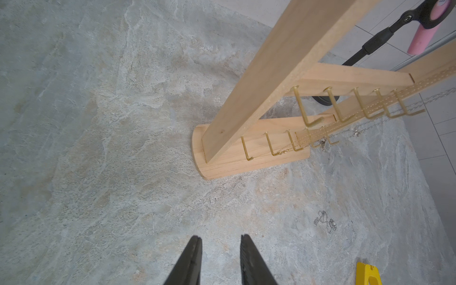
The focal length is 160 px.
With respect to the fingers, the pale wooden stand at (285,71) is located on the right.
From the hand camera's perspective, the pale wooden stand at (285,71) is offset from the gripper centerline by 8.4 centimetres up.
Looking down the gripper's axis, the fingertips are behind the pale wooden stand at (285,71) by 4.3 centimetres.
